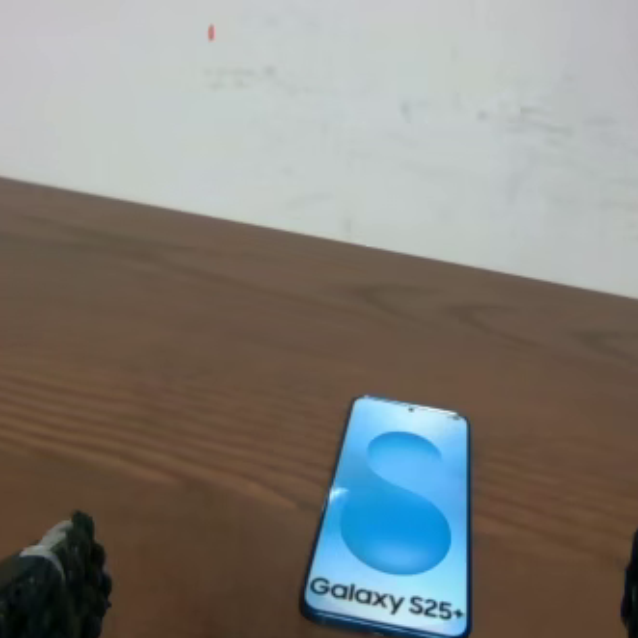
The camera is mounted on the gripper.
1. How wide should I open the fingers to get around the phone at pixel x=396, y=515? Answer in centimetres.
~7.3 cm.
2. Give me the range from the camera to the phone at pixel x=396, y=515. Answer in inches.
~12.4 in.
